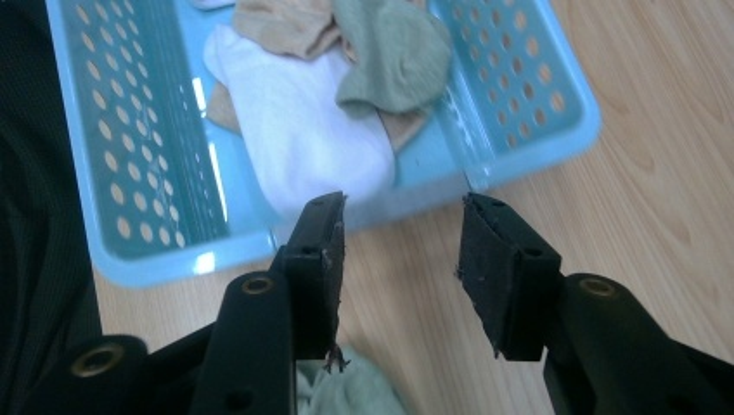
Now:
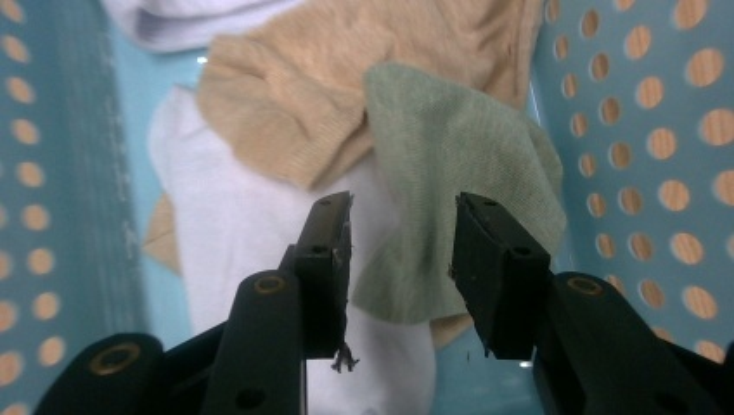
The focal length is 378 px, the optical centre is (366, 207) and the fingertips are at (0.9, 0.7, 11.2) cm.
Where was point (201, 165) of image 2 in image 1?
[240, 56]
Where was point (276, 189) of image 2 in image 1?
[285, 59]
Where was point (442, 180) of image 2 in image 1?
[379, 42]
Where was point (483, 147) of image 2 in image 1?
[399, 21]
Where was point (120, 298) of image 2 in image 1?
[192, 149]
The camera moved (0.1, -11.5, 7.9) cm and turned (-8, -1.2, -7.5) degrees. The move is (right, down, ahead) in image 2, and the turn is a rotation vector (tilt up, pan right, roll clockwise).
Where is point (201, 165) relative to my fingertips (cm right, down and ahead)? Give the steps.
Same point in image 1: (240, 56)
Lens distortion: small
Corrected for the turn = (240, 56) rotated by (8, 1.2, 7.5) degrees = (266, -24)
Disparity in y = -24 - 165 = -189 px
Pixels from centre = -24 - 207 = -231 px
Depth = (focal length · move down - pixels from centre · move ahead) / disparity = (378 · (-11.5) - (-231) · 7.9) / (-189) = (-4347 - (-1824.9)) / (-189) = -2522.1 / (-189) = 13.3 cm
Right of the camera = (x - centre x) · depth / focal length = (201 - 366) · 13.3 / 378 = -5.8 cm
Down from the camera = (y - centre y) · depth / focal length = (165 - 207) · 13.3 / 378 = -1.5 cm
Offset = (right, down, depth) - fingertips = (-5.8, -1.5, 13.3) - (0.9, 0.7, 11.2) = (-6.7, -2.2, 2.1) cm
Would the fingertips close on that exact spot? no
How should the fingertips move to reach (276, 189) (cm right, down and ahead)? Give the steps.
Same point in image 1: (285, 59)
Lens distortion: small
Corrected for the turn = (285, 59) rotated by (8, 1.2, 7.5) degrees = (313, -15)
Disparity in y = -15 - 189 = -204 px
Pixels from centre = -15 - 207 = -222 px
Depth = (focal length · move down - pixels from centre · move ahead) / disparity = (378 · (-11.5) - (-222) · 7.9) / (-204) = (-4347 - (-1753.8)) / (-204) = -2593.2 / (-204) = 12.7 cm
Right of the camera = (x - centre x) · depth / focal length = (276 - 366) · 12.7 / 378 = -3.0 cm
Down from the camera = (y - centre y) · depth / focal length = (189 - 207) · 12.7 / 378 = -0.6 cm
Offset = (right, down, depth) - fingertips = (-3.0, -0.6, 12.7) - (0.9, 0.7, 11.2) = (-3.9, -1.3, 1.5) cm
Would the fingertips close on that exact spot? no
